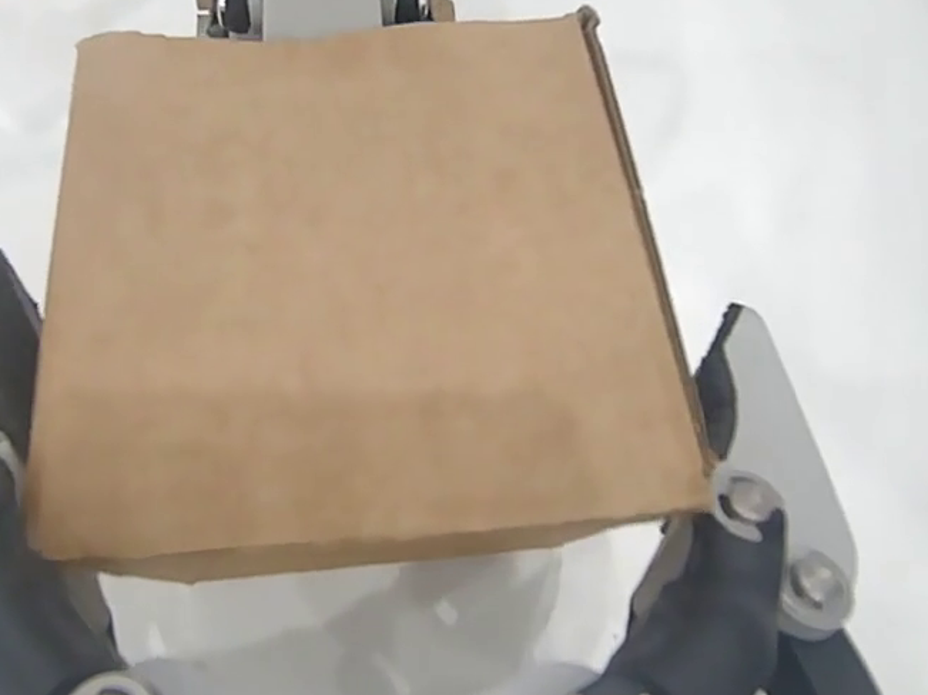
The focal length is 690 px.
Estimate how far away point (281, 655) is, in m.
0.139
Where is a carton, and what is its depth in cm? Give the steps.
Position in the image: (352, 224)
Edges: (44, 312), (665, 286)
Span in pixels = sqrt((665 - 44)^2 + (312 - 286)^2) = 622 px
Physical span ≈ 8.1 cm
Distance from the camera = focal length * physical span / span in pixels = 690 * 8.1 / 622 = 9.0 cm
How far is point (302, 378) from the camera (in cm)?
8.2
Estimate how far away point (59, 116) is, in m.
0.205
